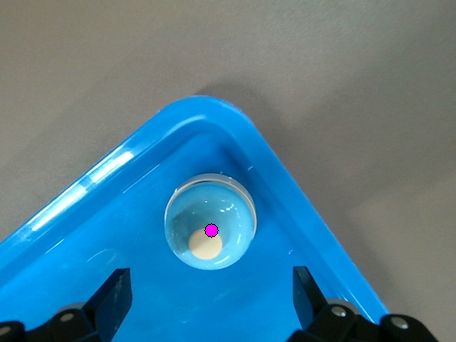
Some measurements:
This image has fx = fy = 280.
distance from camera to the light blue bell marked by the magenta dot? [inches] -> 6.3
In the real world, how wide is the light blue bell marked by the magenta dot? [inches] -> 2.3
